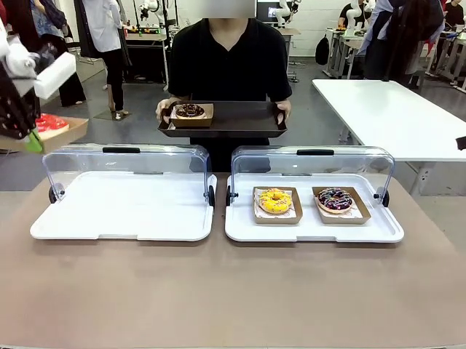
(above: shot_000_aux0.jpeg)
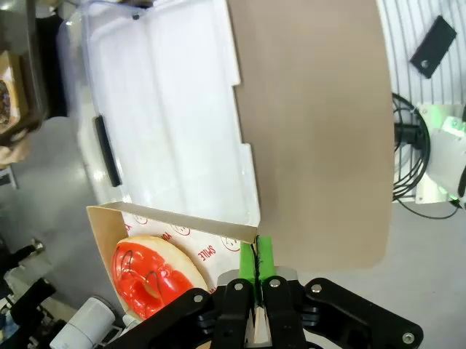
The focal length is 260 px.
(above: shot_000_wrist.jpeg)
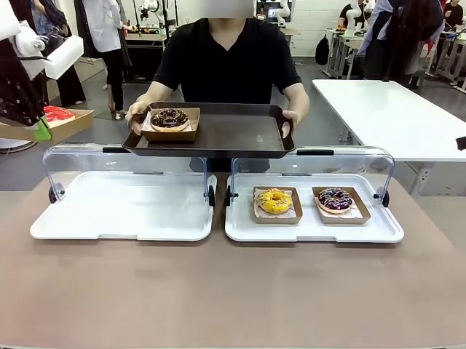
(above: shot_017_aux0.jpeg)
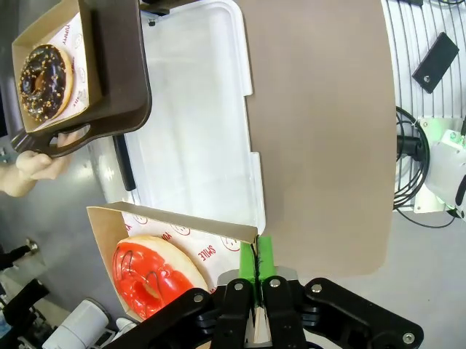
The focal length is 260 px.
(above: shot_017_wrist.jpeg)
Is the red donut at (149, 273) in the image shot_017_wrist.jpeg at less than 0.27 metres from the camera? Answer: Yes.
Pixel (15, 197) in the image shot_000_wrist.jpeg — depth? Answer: Approximately 2.445 metres.
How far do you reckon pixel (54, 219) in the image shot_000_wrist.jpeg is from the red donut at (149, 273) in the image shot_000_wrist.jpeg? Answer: 2.776 metres
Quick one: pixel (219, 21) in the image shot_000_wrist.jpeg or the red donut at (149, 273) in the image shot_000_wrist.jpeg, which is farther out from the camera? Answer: The farther one is pixel (219, 21) in the image shot_000_wrist.jpeg.
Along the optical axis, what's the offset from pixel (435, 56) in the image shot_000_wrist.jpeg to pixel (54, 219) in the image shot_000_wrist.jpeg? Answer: 1.872 metres more distance.
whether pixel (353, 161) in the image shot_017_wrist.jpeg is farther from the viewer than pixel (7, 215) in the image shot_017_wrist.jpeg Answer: No.
